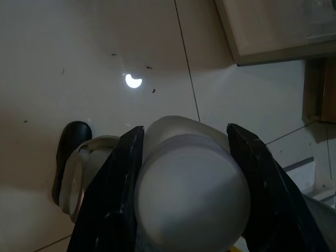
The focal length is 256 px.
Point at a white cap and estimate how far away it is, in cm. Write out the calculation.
Position in the image: (190, 193)
Opposite edges: (137, 181), (249, 199)
Size in the image = sqrt((249 - 137)**2 + (199 - 181)**2) = 113 px
Real size ~ 3.4 cm
Depth = focal length * real size / size in the image = 256 * 3.4 / 113 = 7.7 cm
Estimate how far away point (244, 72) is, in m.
0.84
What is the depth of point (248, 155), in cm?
8.5
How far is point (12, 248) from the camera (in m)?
0.57
